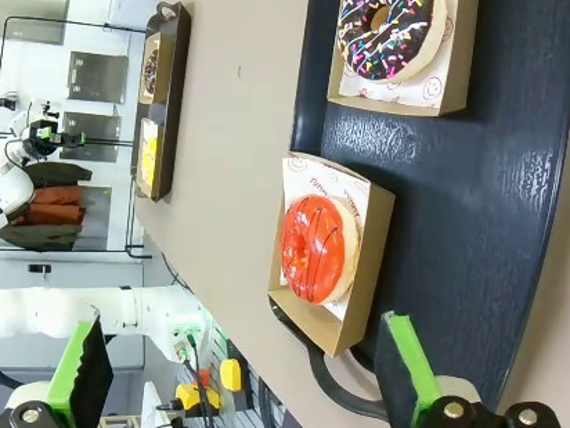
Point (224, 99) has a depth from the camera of 0.710 m.
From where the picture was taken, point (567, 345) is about 0.253 m away.
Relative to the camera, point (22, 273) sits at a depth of 4.016 m.
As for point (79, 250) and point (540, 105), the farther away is point (79, 250).
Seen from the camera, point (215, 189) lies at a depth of 0.736 m.
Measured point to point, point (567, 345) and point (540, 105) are 0.140 m apart.
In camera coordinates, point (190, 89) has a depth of 0.861 m.
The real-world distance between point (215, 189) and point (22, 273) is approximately 3.993 m.
